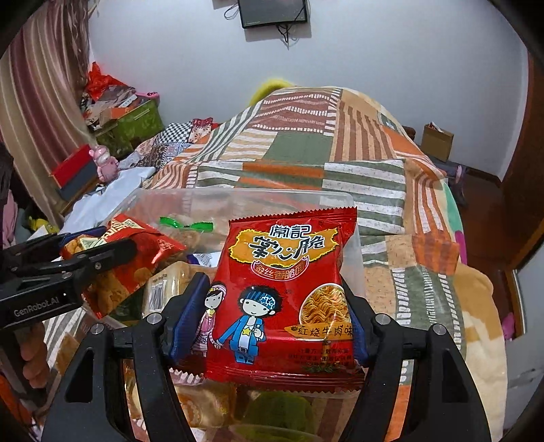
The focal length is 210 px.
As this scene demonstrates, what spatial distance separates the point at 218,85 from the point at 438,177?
4.888 ft

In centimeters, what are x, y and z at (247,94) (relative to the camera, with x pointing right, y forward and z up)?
(-12.9, 126.5, 92.2)

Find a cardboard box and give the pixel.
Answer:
(439,141)

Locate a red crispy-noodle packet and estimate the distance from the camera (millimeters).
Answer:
(282, 292), 94 millimeters

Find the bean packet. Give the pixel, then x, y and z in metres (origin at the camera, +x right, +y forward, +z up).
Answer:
(136,258), at (-0.104, 0.145, -0.027)

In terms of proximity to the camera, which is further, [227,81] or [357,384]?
[227,81]

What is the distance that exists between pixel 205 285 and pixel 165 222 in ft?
0.578

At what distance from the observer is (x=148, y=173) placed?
0.765 meters

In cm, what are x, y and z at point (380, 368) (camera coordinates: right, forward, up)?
(3.5, 4.6, -4.3)

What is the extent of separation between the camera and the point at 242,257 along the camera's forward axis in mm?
117

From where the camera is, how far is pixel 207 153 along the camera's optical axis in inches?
15.91

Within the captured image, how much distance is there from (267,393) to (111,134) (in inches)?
67.68

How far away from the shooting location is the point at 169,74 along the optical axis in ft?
3.888

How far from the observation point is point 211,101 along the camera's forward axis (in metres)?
1.344

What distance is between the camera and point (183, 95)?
1.323 m

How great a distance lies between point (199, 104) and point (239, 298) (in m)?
1.683

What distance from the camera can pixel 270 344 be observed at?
7.4 centimetres

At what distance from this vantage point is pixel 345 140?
353 mm

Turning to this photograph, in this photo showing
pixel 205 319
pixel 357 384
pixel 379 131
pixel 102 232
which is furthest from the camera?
pixel 379 131

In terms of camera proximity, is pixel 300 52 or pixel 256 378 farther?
pixel 300 52
